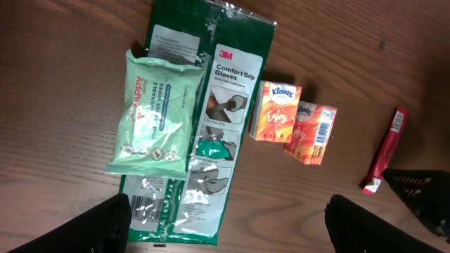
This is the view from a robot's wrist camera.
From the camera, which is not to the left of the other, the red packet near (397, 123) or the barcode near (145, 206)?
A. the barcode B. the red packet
B.
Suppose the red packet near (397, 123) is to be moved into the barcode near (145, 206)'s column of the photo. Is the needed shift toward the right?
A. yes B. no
B.
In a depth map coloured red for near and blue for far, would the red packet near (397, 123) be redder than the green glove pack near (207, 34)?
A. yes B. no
B.
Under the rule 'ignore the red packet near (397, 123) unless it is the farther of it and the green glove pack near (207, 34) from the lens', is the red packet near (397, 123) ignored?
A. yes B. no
B.
